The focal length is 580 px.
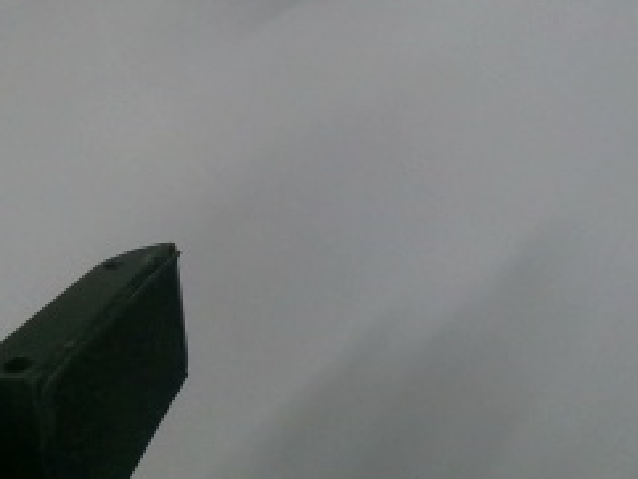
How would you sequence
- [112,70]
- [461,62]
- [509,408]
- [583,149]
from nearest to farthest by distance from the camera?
[509,408] → [583,149] → [461,62] → [112,70]

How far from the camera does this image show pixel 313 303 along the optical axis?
15.2 centimetres

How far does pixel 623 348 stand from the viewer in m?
0.13

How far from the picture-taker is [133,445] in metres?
0.09

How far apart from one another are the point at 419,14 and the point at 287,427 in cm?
14.4

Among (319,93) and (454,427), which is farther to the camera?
(319,93)

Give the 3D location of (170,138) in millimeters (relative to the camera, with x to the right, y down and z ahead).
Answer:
(-47, -33, 190)

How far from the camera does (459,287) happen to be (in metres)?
0.15

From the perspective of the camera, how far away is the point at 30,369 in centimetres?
6.6

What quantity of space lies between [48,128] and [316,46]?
95mm

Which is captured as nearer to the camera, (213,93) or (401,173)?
(401,173)

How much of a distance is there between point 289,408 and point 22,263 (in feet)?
0.31

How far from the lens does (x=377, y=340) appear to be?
0.471ft

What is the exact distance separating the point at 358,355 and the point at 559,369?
0.158 ft

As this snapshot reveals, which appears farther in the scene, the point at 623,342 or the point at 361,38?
the point at 361,38

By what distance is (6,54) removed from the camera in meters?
0.23

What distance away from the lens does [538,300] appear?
14.0 centimetres

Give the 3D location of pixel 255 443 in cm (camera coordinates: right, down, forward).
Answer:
(-1.5, 4.8, 13.7)

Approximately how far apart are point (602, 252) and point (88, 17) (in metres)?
0.20

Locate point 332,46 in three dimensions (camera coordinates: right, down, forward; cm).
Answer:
(0.5, -6.7, 19.8)

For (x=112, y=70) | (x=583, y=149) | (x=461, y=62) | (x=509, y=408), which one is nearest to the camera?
(x=509, y=408)

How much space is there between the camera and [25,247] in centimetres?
17.9
